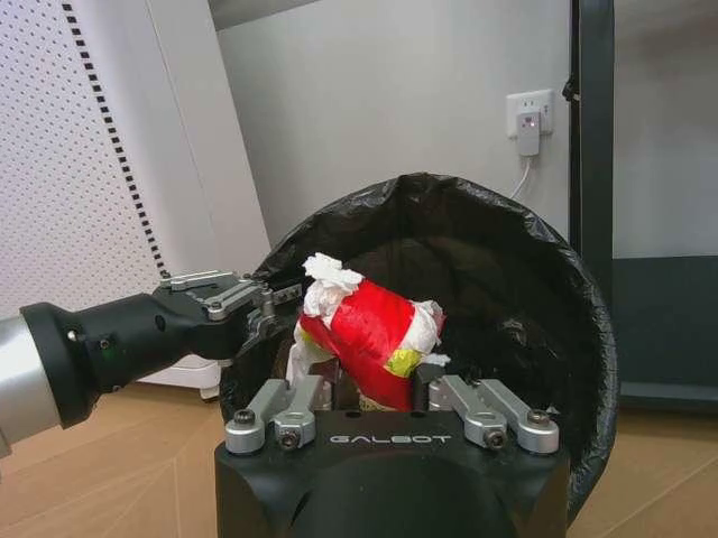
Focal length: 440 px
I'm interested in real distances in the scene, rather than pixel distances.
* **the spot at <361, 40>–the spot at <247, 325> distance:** 85.9 centimeters
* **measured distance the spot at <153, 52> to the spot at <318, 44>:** 43.0 centimeters
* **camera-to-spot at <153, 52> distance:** 65.3 centimeters
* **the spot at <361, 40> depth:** 93.9 centimeters
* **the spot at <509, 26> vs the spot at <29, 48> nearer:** the spot at <29, 48>
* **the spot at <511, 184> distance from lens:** 95.2 centimeters
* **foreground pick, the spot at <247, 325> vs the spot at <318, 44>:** the spot at <247, 325>
